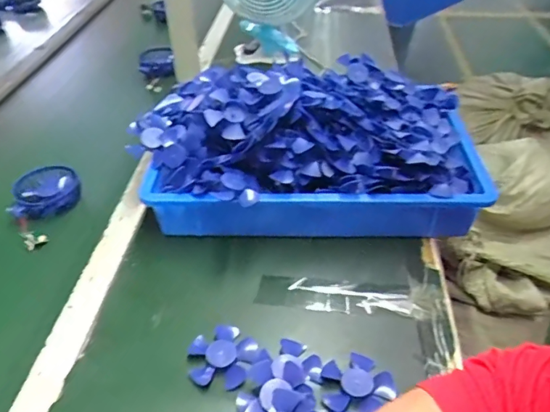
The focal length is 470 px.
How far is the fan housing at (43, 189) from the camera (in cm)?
68.4
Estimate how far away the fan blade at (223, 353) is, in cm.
49.7
